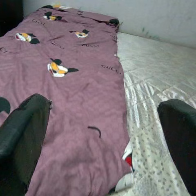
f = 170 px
Can you tell if the mattress at (153, 135) is more than 20 centimetres away from the camera? Answer: yes
Can you tell if pixel (78, 90) is more than 100 centimetres away from the camera? Answer: no
Can you tell if pixel (16, 62) is more than 140 centimetres away from the camera? Answer: no
Can you tell if pixel (93, 141) is more than 23 centimetres away from the camera? Answer: yes
Can you tell if pixel (193, 148) is more than 3.5 centimetres away from the camera? Answer: yes
Can you tell if pixel (153, 157) is more than 20 centimetres away from the camera? Answer: yes
What distance is pixel (168, 55) from the camera at? Tell me briefly. Answer: Around 116 centimetres.
